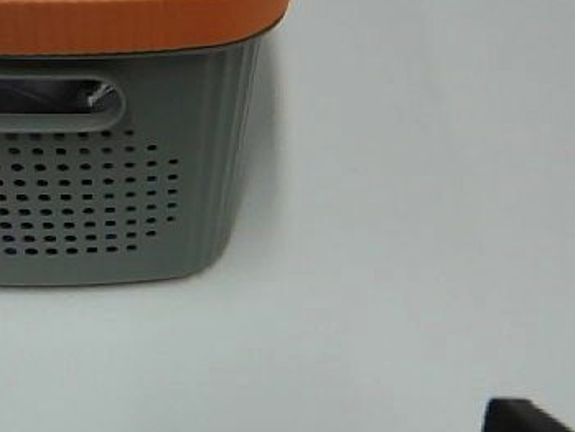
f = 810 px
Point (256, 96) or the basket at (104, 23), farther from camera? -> Point (256, 96)
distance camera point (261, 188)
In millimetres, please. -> Approx. 525 millimetres
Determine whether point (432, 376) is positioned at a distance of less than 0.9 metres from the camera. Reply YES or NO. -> YES
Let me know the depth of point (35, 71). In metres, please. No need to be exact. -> Approx. 0.32 metres
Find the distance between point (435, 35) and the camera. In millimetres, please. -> Approx. 673 millimetres
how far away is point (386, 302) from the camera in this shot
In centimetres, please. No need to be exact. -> Approx. 47 centimetres
